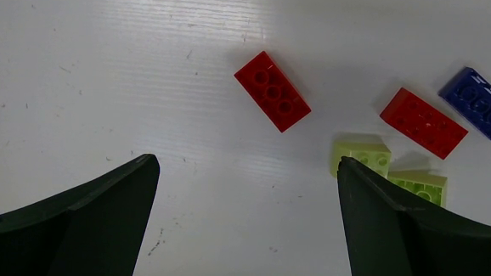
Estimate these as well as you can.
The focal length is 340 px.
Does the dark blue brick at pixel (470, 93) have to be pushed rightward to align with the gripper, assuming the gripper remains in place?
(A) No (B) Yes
(A)
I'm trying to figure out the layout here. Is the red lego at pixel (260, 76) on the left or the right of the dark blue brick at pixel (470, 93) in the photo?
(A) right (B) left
(B)
